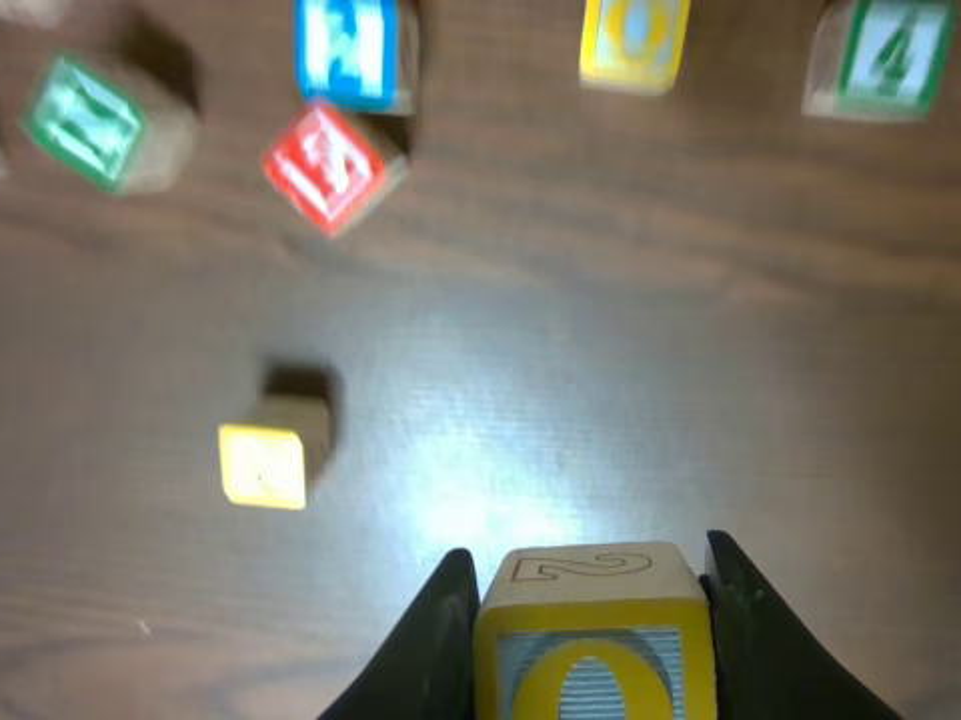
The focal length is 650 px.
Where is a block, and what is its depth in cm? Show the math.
Position in the image: (591, 629)
Endpoints: (475, 631), (709, 631)
Size in the image = 709 − 475 = 234 px
Real size ≈ 2.8 cm
Depth = focal length × real size / size in the image = 650 × 2.8 / 234 = 7.8 cm
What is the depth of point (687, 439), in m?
0.267
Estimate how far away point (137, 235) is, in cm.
24.1
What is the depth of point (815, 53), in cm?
21.6
